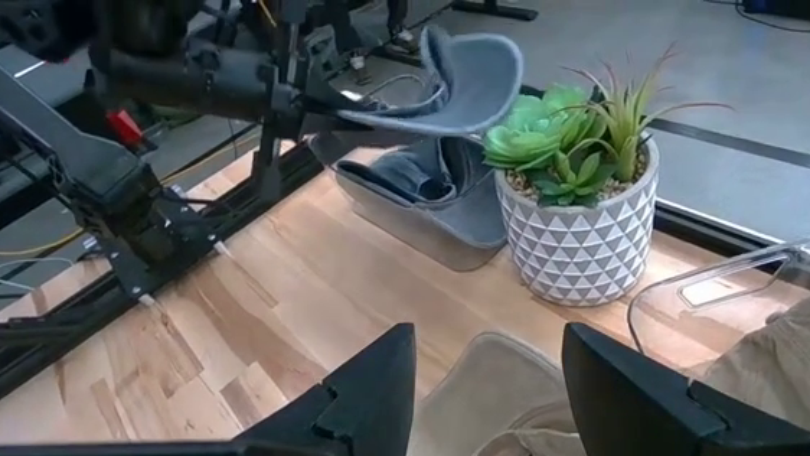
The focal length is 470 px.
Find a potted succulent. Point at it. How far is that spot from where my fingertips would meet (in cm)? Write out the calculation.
Where the fingertips would meet: at (496, 340), depth ≈ 10.9 cm
Potted succulent: at (574, 158), depth ≈ 35.2 cm
Forward = object depth - fingertip depth = 35.2 - 10.9 = 24.3 cm
Right of the fingertips ≈ 8.2 cm
Down from the fingertips ≈ -9.6 cm
Total distance = √(forward² + right² + down²) = √(24.3² + 8.2² + (-9.6)²) = 27.4 cm
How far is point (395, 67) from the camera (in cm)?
284.3
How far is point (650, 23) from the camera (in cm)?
249.5
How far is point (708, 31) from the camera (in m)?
2.307
